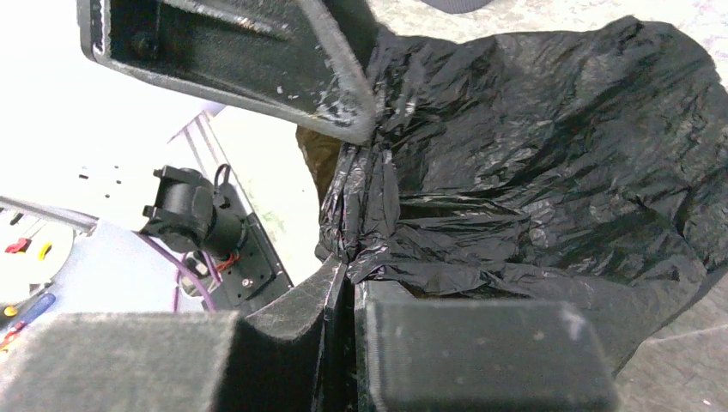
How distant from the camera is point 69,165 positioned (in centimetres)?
36.4

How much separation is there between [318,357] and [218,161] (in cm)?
62.7

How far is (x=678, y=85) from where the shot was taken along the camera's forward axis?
1.087 feet

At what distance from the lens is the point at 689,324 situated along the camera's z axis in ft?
1.02

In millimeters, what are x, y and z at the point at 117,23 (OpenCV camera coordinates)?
(-73, -52, 106)

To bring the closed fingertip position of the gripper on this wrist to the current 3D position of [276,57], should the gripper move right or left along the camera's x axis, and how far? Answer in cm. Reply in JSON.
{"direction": "left", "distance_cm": 2.3}

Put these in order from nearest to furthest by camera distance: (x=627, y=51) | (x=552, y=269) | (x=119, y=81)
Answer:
(x=552, y=269), (x=627, y=51), (x=119, y=81)

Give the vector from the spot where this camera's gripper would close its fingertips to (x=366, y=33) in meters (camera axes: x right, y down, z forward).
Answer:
(0.004, -0.094, 0.014)

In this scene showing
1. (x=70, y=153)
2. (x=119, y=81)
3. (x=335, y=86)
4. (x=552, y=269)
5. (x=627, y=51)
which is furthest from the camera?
(x=119, y=81)

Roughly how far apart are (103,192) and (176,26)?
34.3 centimetres

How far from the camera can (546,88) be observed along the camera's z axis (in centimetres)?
35.0

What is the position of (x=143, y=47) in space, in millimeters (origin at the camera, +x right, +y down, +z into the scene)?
(-70, -48, 113)

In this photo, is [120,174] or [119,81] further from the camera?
[119,81]

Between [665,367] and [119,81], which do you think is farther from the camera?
[119,81]

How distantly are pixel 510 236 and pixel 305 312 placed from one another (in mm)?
279

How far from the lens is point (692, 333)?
0.31 metres

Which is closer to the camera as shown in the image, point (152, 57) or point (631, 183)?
point (152, 57)

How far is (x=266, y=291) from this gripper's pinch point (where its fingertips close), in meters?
0.37

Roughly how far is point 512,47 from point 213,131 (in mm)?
524

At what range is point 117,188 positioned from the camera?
1.267 ft

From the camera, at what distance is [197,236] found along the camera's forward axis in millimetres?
445

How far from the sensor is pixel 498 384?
0.03 metres

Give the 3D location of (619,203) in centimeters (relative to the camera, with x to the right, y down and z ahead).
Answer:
(21.3, 0.0, 31.7)

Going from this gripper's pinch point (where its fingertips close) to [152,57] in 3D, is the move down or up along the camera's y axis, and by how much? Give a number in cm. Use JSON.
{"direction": "up", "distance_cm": 6.5}

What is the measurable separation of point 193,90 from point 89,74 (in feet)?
1.99

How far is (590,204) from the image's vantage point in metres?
0.33

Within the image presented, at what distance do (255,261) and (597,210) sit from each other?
406 mm
